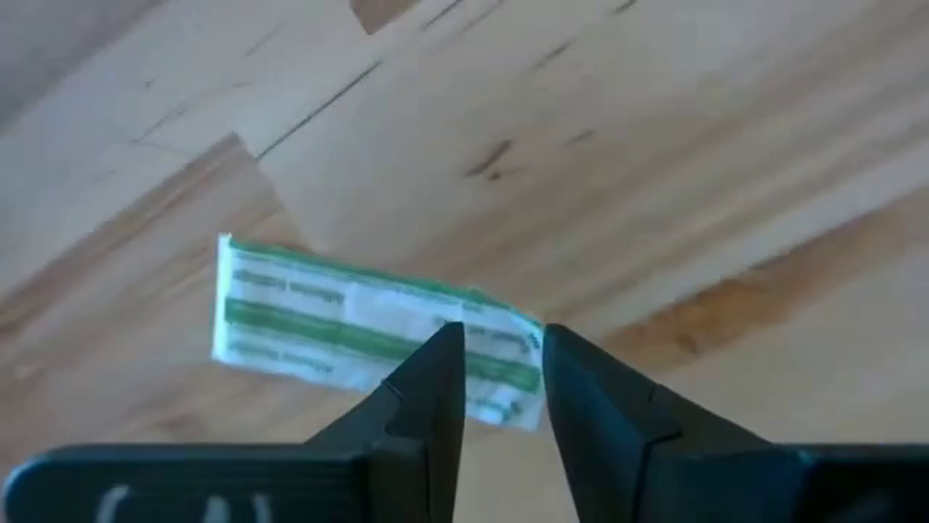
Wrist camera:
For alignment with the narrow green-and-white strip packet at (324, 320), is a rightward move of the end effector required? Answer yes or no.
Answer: No.
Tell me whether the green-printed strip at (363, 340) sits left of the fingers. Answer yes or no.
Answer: Yes.
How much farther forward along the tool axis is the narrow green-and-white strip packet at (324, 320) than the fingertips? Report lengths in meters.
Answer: 0.011
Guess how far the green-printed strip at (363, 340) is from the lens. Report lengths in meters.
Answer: 0.119
